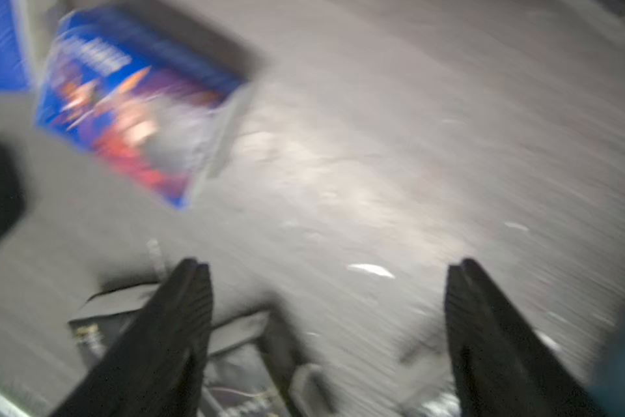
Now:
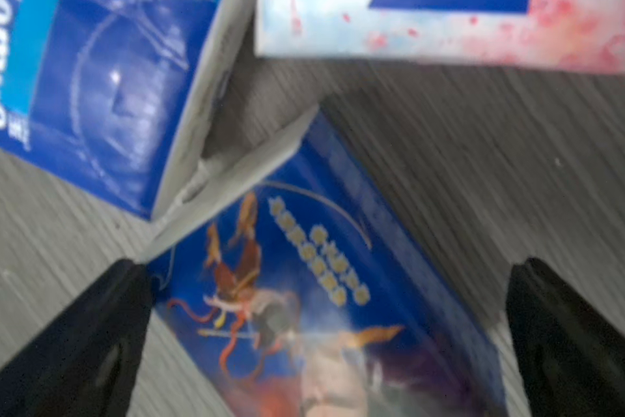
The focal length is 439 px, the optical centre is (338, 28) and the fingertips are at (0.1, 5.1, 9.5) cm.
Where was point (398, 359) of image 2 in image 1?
[152, 82]
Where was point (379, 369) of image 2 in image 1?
[147, 92]
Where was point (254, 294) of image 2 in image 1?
[83, 89]
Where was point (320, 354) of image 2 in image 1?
[121, 100]
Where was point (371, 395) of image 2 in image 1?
[152, 107]
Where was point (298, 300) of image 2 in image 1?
[101, 79]
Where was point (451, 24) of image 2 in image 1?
out of view
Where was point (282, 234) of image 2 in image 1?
[81, 50]
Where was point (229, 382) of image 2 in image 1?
[94, 143]
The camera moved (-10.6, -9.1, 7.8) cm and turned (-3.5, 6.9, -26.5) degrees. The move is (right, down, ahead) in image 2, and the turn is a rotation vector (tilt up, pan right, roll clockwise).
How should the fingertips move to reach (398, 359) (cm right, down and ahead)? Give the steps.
In image 1: (152, 82)
Lens distortion: small
Without the rotation = (152, 82) rotated by (3.5, -6.9, 26.5) degrees = (89, -48)
Parallax in y = -48 - 359 = -407 px
Pixels from centre = -48 - 28 = -76 px
Depth = (focal length × move down - pixels from centre × move ahead) / parallax = (439 × (-9.1) - (-76) × 7.8) / (-407) = (-3994.9 - (-592.8)) / (-407) = -3402.1 / (-407) = 8.4 cm
Right of the camera ≈ 1.1 cm
Down from the camera ≈ 5.9 cm
Offset = (right, down, depth) - fingertips = (1.1, 5.9, 8.4) - (0.1, 5.1, 9.5) = (1.0, 0.8, -1.1) cm
Is that point where the fingertips would close? yes
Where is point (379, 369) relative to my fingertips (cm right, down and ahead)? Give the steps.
In image 1: (147, 92)
Lens distortion: small
Without the rotation = (147, 92) rotated by (3.5, -6.9, 26.5) degrees = (79, -41)
Parallax in y = -41 - 369 = -410 px
Pixels from centre = -41 - 28 = -69 px
Depth = (focal length × move down - pixels from centre × move ahead) / parallax = (439 × (-9.1) - (-69) × 7.8) / (-410) = (-3994.9 - (-538.2)) / (-410) = -3456.7 / (-410) = 8.4 cm
Right of the camera ≈ 0.8 cm
Down from the camera ≈ 6.1 cm
Offset = (right, down, depth) - fingertips = (0.8, 6.1, 8.4) - (0.1, 5.1, 9.5) = (0.7, 1.0, -1.1) cm
Is that point where the fingertips would close? yes
